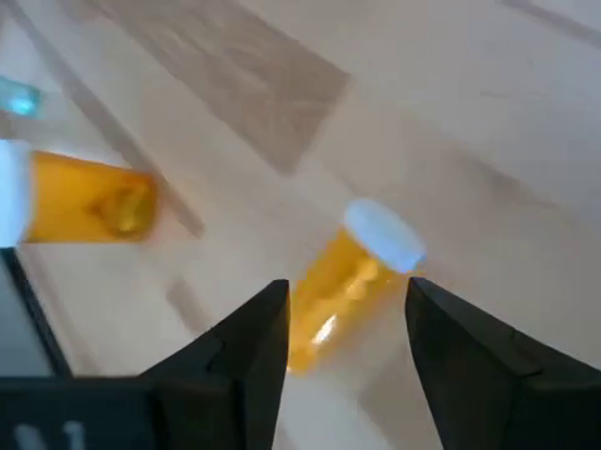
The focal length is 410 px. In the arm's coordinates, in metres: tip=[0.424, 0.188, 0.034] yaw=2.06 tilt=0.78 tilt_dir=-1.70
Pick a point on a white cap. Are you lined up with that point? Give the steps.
White cap: pixel (374, 225)
Spot straight below the gripper: (409, 286)
Gap right in the picture: about -0.009 m
Gap up in the picture: about 0.021 m
Picture right, in the arm's axes = (cos(yaw), sin(yaw)) = (cos(2.06), sin(2.06)) = (-0.470, 0.883)
Picture up, in the arm's axes = (-sin(yaw), cos(yaw)) = (-0.883, -0.470)
Move = gap right * picture right + gap up * picture up = -0.009 * (-0.470, 0.883) + 0.021 * (-0.883, -0.470) = (-0.014, -0.018) m
Goal = tip + move = (0.424, 0.188) + (-0.014, -0.018) = (0.410, 0.170) m
Distance to move = sqrt((-0.014)^2 + (-0.018)^2) = 0.023 m
Lined up (within 0.02 m)? 0.023 >= 0.02, so no
